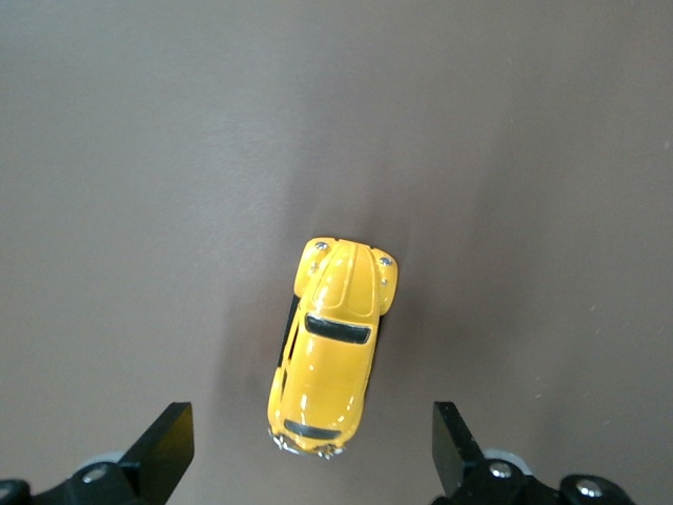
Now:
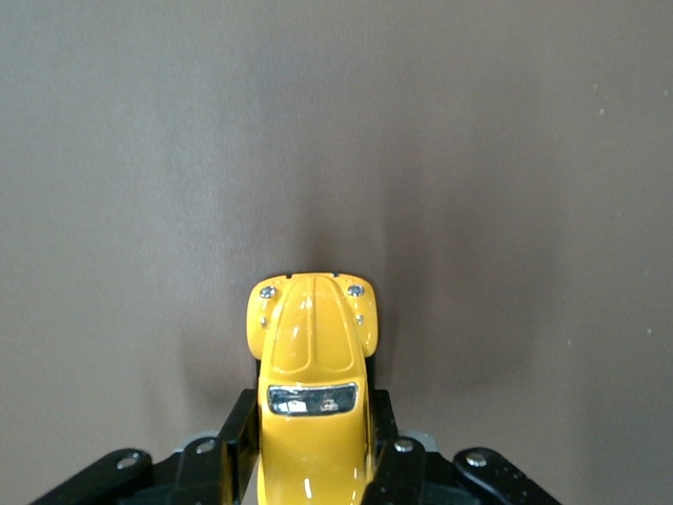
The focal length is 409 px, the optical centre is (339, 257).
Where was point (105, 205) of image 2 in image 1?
[168, 366]
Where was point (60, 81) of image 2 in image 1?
[165, 276]
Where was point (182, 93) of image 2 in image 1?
[246, 307]
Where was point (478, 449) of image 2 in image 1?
on the gripper
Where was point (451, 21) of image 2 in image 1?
[449, 310]
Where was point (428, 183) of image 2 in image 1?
[399, 413]
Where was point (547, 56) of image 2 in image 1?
[509, 350]
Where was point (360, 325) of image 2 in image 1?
moved
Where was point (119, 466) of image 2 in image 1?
on the gripper
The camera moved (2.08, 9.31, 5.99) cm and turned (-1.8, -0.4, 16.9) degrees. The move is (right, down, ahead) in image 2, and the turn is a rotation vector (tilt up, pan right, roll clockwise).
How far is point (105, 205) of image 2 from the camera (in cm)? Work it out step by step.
In image 1: (168, 366)
Lens distortion: small
With the camera's turn undone = (168, 366) rotated by (1.8, 0.4, -16.9) degrees = (210, 396)
Parallax in y = 396 - 205 = 191 px
Pixels from centre = 396 - 257 = 139 px
Depth = (focal length * move down - pixels from centre * move ahead) / parallax = (409 * 9.31 - 139 * 5.99) / 191 = (3807.79 - 832.61) / 191 = 2975.18 / 191 = 15.6 cm
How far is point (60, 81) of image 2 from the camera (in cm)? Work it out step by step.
In image 1: (165, 276)
Lens distortion: small
With the camera's turn undone = (165, 276) rotated by (1.8, 0.4, -16.9) degrees = (180, 312)
Parallax in y = 312 - 81 = 231 px
Pixels from centre = 312 - 257 = 55 px
Depth = (focal length * move down - pixels from centre * move ahead) / parallax = (409 * 9.31 - 55 * 5.99) / 231 = (3807.79 - 329.45) / 231 = 3478.34 / 231 = 15.1 cm
